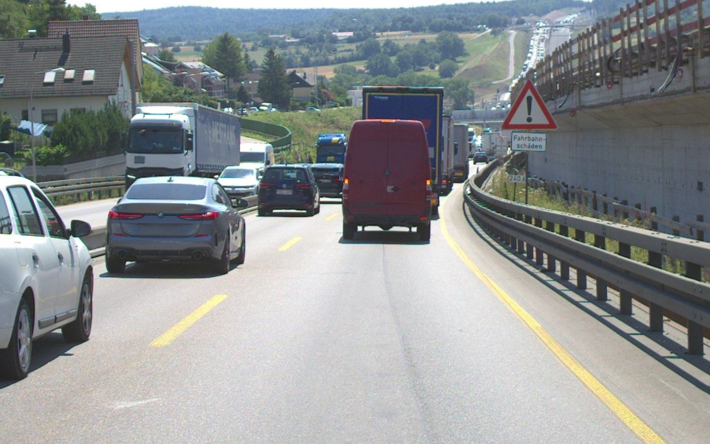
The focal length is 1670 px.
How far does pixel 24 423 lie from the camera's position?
33.3 feet

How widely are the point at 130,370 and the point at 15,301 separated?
158 centimetres

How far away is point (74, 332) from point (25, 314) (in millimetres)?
2300

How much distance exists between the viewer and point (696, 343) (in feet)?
50.1

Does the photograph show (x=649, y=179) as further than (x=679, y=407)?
Yes

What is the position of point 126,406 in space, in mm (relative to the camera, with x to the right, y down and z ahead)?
(-1467, 1174, 10750)

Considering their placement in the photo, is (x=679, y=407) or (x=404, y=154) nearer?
(x=679, y=407)

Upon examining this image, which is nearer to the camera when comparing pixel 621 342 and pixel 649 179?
pixel 621 342

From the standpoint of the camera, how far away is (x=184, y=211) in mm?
23484

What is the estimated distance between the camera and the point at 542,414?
10.7 m

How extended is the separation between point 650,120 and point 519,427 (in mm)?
36183

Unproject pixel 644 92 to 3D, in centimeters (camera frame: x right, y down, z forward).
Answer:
(710, -316, 4094)

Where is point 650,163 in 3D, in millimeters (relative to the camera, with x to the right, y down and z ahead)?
(8487, -1669, 47979)

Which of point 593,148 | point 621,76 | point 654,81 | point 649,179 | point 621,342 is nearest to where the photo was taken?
point 621,342

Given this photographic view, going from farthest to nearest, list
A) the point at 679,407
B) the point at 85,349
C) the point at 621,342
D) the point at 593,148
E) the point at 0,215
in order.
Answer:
the point at 593,148
the point at 621,342
the point at 85,349
the point at 0,215
the point at 679,407

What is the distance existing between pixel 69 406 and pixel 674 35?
2603 centimetres

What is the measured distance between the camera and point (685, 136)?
4133 centimetres

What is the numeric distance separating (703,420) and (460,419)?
1.55m

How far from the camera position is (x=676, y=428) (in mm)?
10077

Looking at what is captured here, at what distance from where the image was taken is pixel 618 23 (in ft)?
144

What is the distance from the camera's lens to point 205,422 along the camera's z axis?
1014 centimetres

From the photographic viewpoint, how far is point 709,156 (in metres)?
38.3

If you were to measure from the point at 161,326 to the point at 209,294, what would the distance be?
4.14 meters
